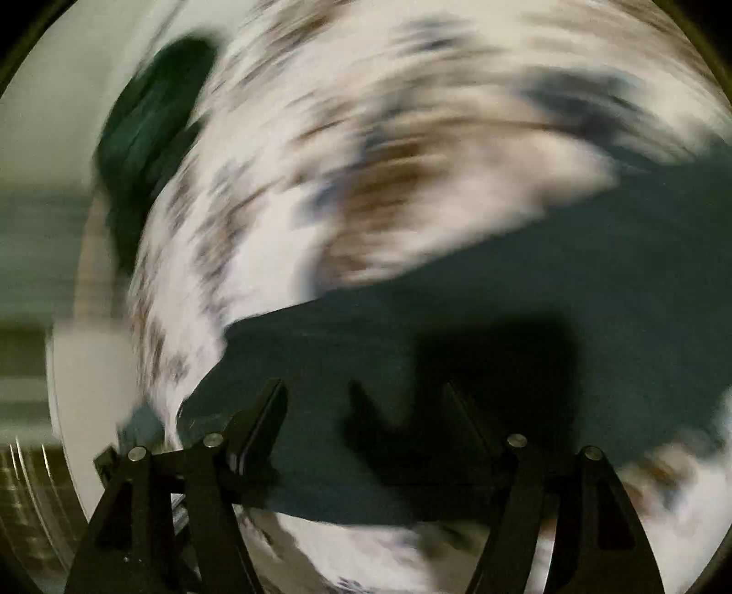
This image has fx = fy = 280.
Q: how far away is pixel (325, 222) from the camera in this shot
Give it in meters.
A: The camera is 0.207m from pixel (325, 222).
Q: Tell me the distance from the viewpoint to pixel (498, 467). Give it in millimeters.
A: Its depth is about 64mm.
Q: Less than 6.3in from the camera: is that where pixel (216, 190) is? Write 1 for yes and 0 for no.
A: 0
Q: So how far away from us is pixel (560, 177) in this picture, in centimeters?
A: About 11.1cm.
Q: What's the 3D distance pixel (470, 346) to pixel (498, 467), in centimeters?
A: The distance is about 8.5cm.
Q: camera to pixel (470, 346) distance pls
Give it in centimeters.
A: It's roughly 14.3cm from the lens.
